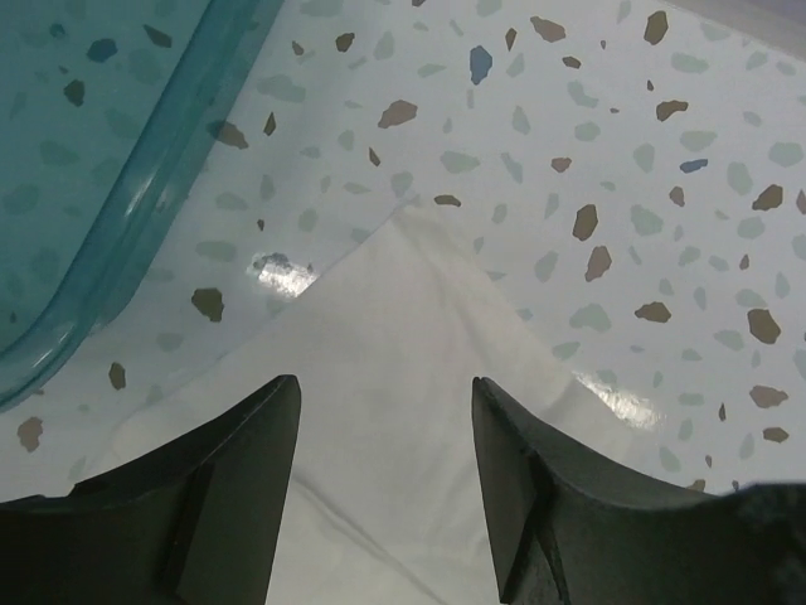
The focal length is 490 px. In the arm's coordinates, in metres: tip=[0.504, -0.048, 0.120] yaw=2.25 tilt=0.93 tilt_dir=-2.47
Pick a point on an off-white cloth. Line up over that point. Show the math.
Off-white cloth: pixel (387, 339)
Going straight down, the gripper lands at: (387, 372)
Offset right in the image: about 0.000 m
Offset up in the image: about 0.017 m
Image right, in the arm's axes = (cos(yaw), sin(yaw)) = (cos(2.25), sin(2.25)) = (-0.628, 0.778)
Image up, in the arm's axes = (-sin(yaw), cos(yaw)) = (-0.778, -0.628)
Move = offset right * image right + offset up * image up = 0.000 * (-0.628, 0.778) + 0.017 * (-0.778, -0.628) = (-0.013, -0.011) m
New position = tip + move = (0.504, -0.048) + (-0.013, -0.011) = (0.491, -0.059) m
Length of the move = sqrt((-0.013)^2 + (-0.011)^2) = 0.017 m
Lined up already (within 0.02 m)? 0.017 < 0.02, so yes
